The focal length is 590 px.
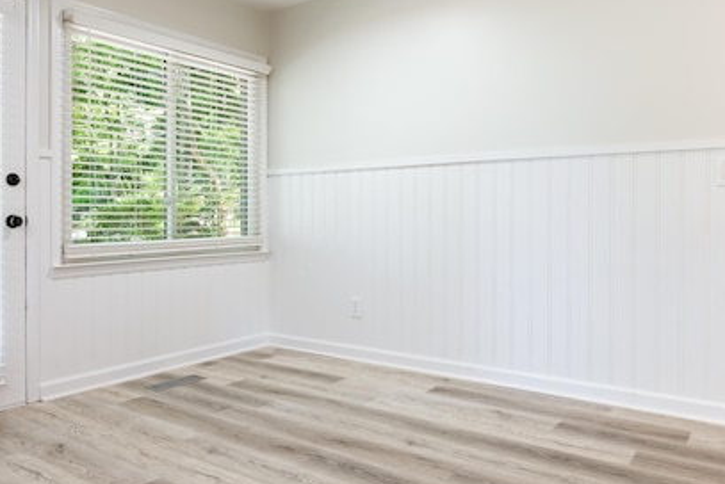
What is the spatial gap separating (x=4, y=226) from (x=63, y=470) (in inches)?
52.9

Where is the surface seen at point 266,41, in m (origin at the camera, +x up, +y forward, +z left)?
(1.54, 4.48, 0.74)

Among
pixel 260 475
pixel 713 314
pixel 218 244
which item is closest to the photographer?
pixel 260 475

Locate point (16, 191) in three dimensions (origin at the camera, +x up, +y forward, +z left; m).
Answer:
(0.26, 2.97, 1.78)

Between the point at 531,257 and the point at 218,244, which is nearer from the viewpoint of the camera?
the point at 531,257

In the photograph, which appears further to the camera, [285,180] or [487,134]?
[285,180]

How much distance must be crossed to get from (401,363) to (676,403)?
1.57 meters

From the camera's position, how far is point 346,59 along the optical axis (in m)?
4.09

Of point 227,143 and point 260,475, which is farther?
point 227,143

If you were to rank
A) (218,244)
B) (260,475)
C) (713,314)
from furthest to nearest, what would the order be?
(218,244)
(713,314)
(260,475)

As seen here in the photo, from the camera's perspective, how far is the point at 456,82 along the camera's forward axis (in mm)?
3623

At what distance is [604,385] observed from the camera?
3.17 metres

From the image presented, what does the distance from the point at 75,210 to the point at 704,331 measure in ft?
11.0

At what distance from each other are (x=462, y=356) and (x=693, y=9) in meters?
2.20

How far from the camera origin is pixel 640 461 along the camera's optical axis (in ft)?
7.88

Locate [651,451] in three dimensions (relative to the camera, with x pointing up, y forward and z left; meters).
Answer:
(-0.86, 2.51, -1.19)

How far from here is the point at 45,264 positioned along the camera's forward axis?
3.11m

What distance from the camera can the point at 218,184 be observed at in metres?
4.18

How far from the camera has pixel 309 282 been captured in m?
4.34

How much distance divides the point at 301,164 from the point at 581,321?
2.21 metres

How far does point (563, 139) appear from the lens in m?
3.27

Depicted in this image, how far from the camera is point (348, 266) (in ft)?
13.6

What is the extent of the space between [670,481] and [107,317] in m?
2.93
